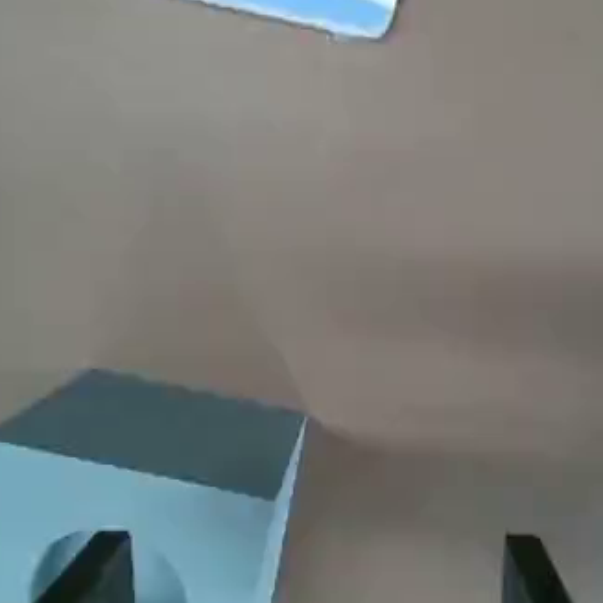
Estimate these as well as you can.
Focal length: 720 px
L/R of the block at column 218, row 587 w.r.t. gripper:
left
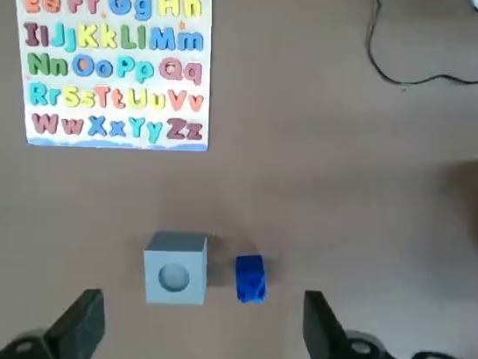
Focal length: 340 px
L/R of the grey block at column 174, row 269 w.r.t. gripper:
left
